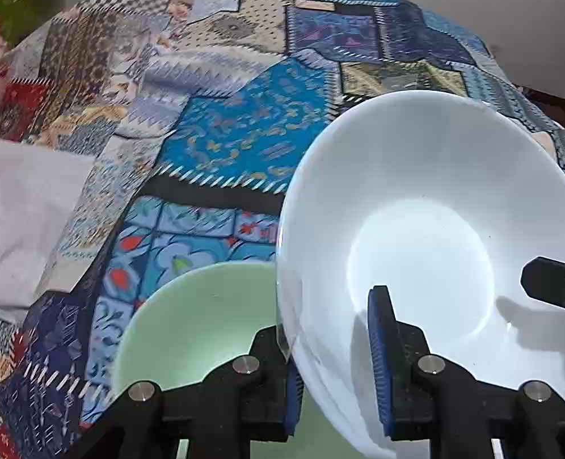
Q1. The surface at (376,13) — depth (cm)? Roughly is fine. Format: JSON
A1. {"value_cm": 65}

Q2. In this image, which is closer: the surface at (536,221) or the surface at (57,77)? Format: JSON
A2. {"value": "surface at (536,221)"}

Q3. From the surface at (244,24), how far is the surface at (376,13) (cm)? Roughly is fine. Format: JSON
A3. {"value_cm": 29}

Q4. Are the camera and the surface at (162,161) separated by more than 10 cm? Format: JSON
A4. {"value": true}

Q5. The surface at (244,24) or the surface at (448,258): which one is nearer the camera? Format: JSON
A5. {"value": "surface at (448,258)"}

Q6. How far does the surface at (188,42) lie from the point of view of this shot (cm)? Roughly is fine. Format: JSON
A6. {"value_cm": 58}

